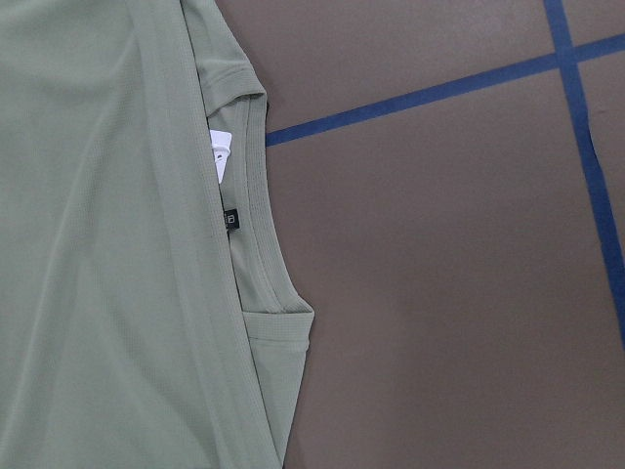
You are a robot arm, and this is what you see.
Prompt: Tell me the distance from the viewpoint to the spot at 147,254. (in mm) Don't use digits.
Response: Three hundred fifty millimetres.

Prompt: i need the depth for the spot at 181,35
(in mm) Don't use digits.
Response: Three hundred fifty-seven millimetres.

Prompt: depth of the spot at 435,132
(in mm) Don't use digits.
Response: Two hundred ninety-six millimetres.

